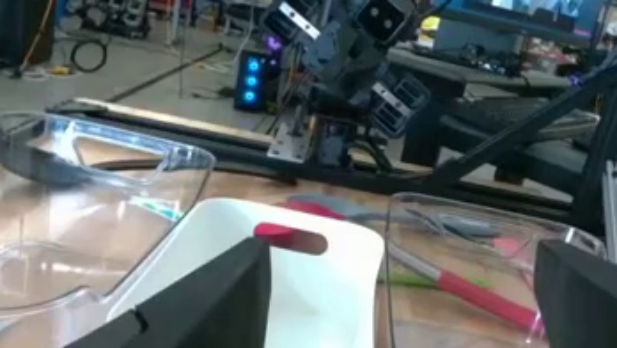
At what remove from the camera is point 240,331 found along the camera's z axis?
0.088 meters

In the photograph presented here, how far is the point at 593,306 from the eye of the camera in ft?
0.271

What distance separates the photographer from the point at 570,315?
0.090 meters

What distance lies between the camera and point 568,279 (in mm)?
90

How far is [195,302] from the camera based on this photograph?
3.10 inches
